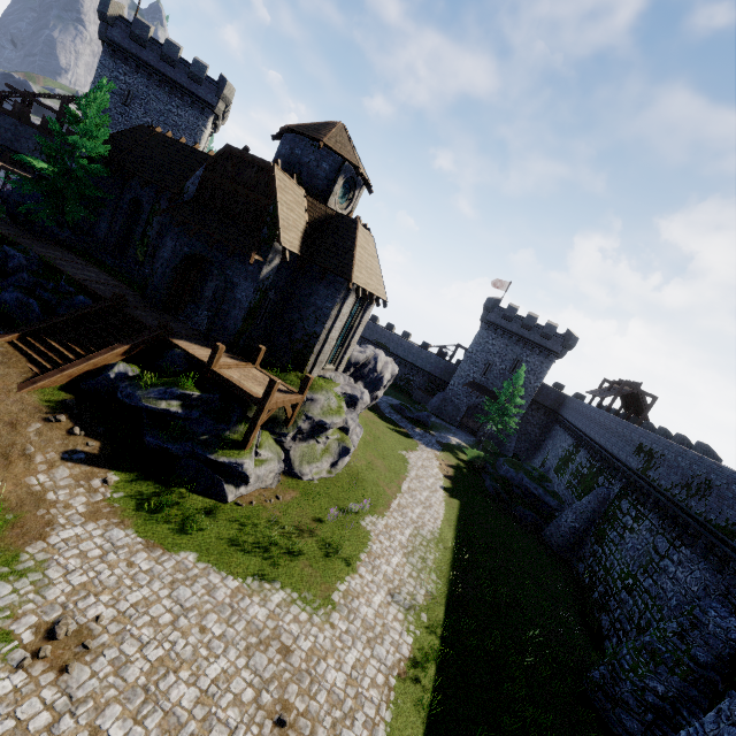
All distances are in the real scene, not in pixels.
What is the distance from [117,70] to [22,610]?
149ft

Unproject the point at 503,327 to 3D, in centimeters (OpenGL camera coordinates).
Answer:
(1726, 521, -4700)

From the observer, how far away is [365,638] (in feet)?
38.1

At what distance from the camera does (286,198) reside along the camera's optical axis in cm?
1819

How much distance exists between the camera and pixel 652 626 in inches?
627

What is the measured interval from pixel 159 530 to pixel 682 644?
18318 mm

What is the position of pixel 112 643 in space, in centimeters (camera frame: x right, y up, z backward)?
(-582, -626, -837)

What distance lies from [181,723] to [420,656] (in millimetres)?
7389

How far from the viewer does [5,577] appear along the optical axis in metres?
8.57

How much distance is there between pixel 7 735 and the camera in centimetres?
642

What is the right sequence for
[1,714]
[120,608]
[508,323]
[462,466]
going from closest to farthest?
1. [1,714]
2. [120,608]
3. [462,466]
4. [508,323]

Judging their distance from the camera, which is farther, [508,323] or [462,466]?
[508,323]

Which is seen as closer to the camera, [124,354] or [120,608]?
[120,608]

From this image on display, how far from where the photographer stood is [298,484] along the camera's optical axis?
17.9 meters

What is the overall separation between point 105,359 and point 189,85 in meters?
36.4

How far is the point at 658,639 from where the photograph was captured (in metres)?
13.5

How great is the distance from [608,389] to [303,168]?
35.4m

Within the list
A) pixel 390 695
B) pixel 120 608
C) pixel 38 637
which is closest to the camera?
pixel 38 637

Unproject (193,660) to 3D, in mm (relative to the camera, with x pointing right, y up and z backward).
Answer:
(-4172, -7009, -8812)

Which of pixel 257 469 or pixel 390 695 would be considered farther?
pixel 257 469

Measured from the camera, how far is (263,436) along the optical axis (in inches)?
661

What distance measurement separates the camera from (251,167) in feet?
58.1

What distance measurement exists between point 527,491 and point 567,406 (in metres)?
19.0
